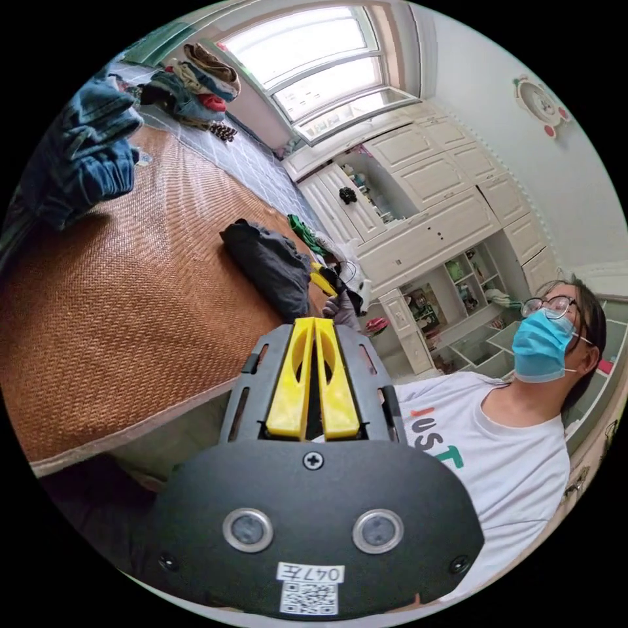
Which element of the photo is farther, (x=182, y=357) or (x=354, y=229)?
(x=354, y=229)

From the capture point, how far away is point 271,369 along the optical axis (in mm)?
83

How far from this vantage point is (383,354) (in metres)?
2.538

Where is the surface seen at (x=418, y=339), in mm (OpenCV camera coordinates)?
(1152, 240, 1856)

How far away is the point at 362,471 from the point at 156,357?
0.778 ft

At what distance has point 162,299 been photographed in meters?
0.193

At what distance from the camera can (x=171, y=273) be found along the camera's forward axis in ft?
0.718

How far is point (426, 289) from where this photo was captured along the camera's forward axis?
7.794ft

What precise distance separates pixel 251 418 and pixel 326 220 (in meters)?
2.279

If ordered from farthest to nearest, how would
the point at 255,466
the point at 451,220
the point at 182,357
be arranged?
the point at 451,220 > the point at 182,357 > the point at 255,466

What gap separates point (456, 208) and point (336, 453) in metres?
2.521

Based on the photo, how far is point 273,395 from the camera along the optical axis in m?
0.073

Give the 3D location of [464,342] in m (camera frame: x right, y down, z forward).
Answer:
(2.172, 0.353, 2.159)

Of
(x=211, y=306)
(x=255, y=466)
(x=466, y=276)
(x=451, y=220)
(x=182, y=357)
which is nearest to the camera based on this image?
(x=255, y=466)

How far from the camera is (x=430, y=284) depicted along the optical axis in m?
2.355

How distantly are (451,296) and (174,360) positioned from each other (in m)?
3.045

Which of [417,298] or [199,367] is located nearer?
[199,367]

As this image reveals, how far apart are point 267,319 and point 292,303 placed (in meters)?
0.072

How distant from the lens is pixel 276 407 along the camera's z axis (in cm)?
6.8

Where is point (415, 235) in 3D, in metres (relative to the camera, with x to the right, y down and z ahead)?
(1.089, -0.903, 1.710)

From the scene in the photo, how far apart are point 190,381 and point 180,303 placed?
109mm

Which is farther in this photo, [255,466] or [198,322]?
[198,322]

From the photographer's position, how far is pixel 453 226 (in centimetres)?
155.1
